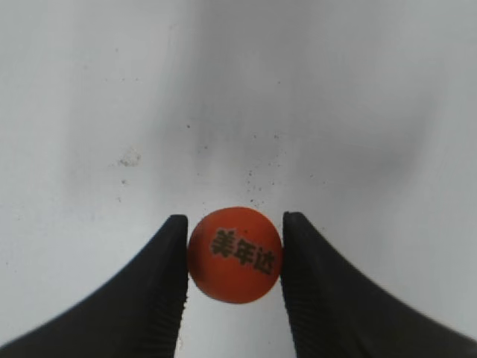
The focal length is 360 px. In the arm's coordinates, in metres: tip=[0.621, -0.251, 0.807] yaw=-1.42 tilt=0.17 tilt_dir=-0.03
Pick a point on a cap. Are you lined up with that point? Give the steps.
Cap: pixel (235, 254)
Going straight down, the gripper lands at: (237, 244)
Gap right in the picture ≈ -0.002 m
Gap up in the picture ≈ 0.005 m (measured in the arm's xy plane; from this camera angle, the point appears below the landing spot)
Picture right, in the arm's axes = (cos(yaw), sin(yaw)) = (cos(-1.42), sin(-1.42)) = (0.150, -0.989)
Picture up, in the arm's axes = (-sin(yaw), cos(yaw)) = (0.989, 0.150)
Move = gap right × picture right + gap up × picture up = -0.002 × (0.150, -0.989) + 0.005 × (0.989, 0.150) = (0.005, 0.003) m
Target = tip + move = (0.621, -0.251) + (0.005, 0.003) = (0.626, -0.248) m
Length of the move = √(0.005² + 0.003²) = 0.006 m
Lined up (within 0.02 m)? 0.006 < 0.02, so yes
